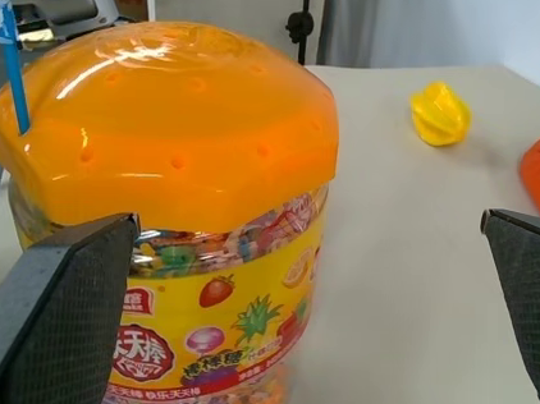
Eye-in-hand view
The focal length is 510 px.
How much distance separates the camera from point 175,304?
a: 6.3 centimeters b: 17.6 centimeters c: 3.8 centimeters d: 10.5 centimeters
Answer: b
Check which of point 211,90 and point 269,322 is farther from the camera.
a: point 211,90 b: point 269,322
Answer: b
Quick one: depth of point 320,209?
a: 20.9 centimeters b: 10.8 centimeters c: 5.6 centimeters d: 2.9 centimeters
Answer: a
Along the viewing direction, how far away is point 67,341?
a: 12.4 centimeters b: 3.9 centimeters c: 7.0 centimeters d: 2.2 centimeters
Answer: c
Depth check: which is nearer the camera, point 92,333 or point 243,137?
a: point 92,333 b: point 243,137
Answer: a
